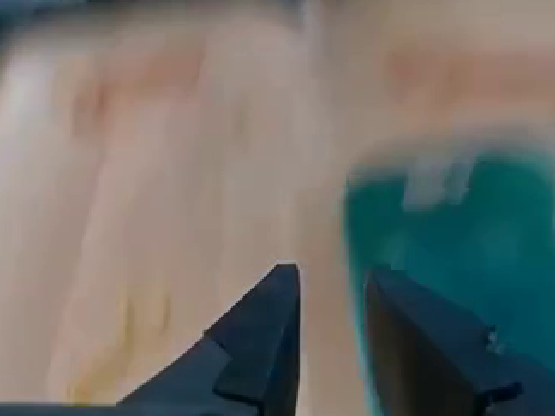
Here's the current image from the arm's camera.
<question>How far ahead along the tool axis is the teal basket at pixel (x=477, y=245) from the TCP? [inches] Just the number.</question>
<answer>6.4</answer>
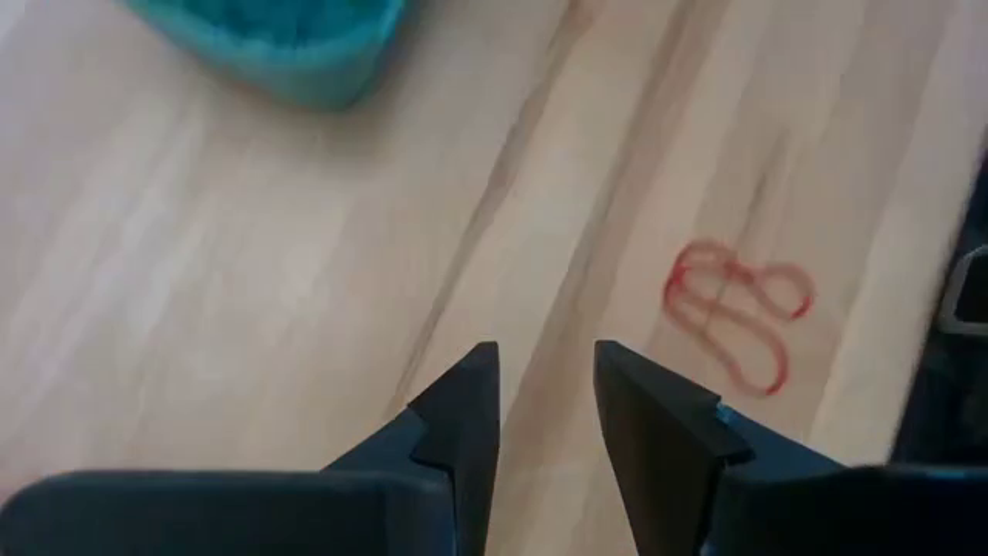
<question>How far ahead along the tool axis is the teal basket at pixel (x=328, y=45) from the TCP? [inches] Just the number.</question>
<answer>2.6</answer>
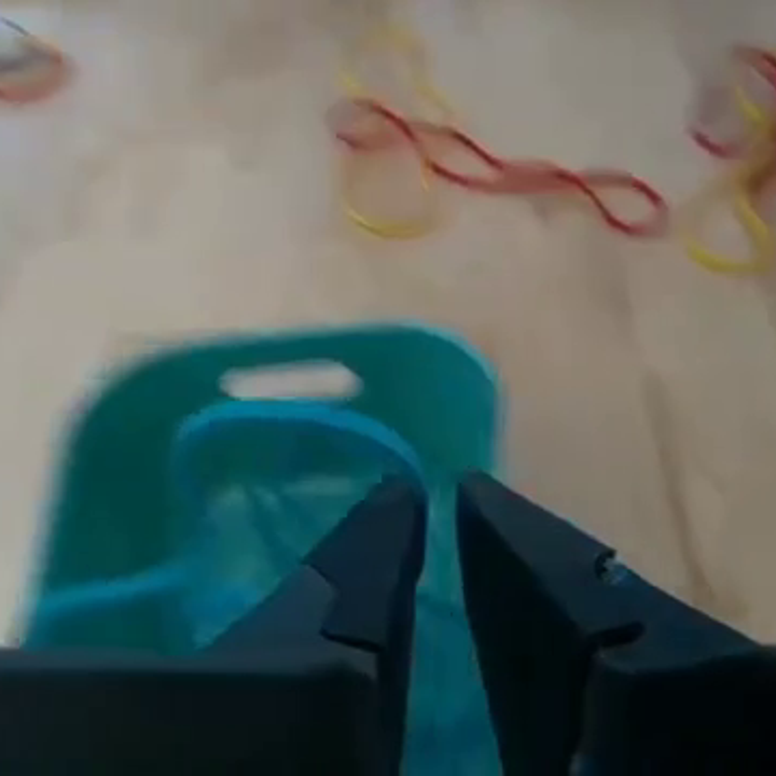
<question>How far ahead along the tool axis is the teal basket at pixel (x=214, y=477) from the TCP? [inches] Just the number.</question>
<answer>3.5</answer>
